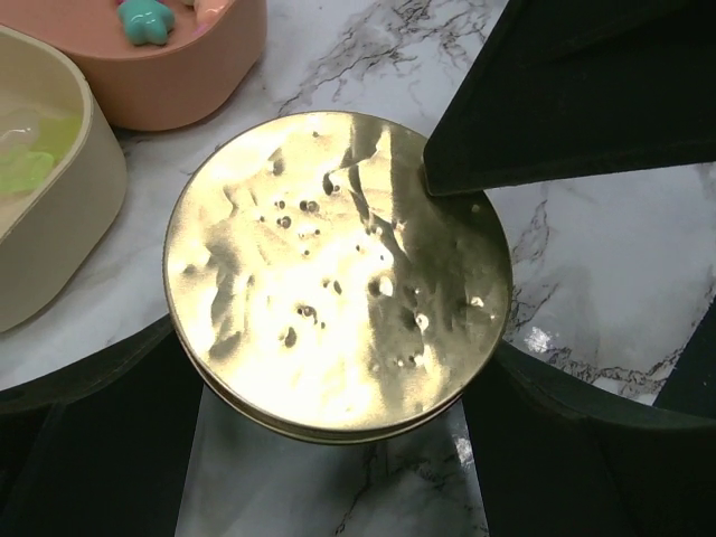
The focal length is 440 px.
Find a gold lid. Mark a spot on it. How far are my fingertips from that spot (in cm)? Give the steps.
Where the fingertips would meet: pixel (342, 329), depth ~ 14.9 cm
Gold lid: pixel (339, 297), depth ~ 9.6 cm
Ahead = object depth - fingertip depth = 9.6 - 14.9 = -5.3 cm
Right of the fingertips ~ 0.2 cm
Down from the fingertips ~ -1.4 cm
Total distance = sqrt(ahead**2 + right**2 + down**2) = sqrt((-5.3)**2 + 0.2**2 + (-1.4)**2) = 5.5 cm
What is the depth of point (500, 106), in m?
0.08
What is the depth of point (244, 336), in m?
0.09
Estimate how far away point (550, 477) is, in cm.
7.2
